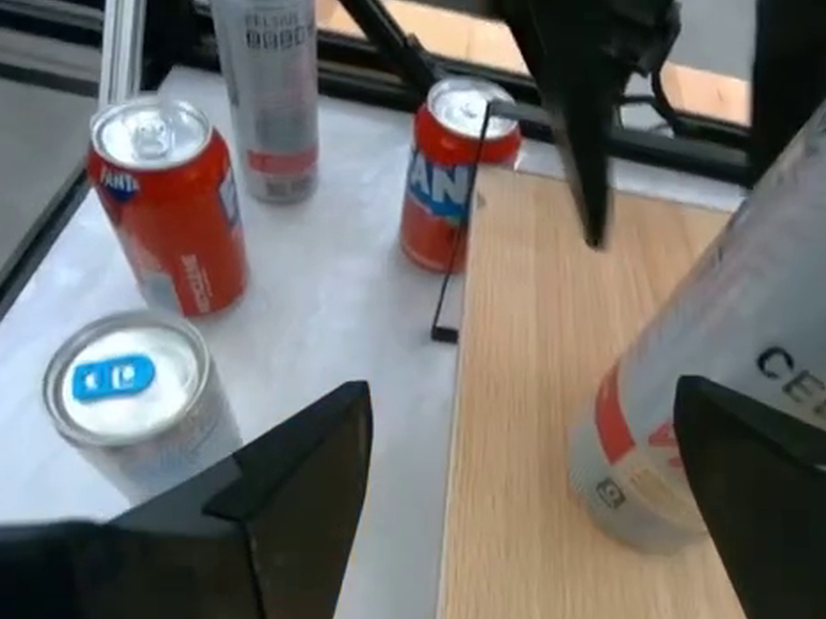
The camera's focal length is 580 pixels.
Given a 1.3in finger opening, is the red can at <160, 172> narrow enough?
Nope
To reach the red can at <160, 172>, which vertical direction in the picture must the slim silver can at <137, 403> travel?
up
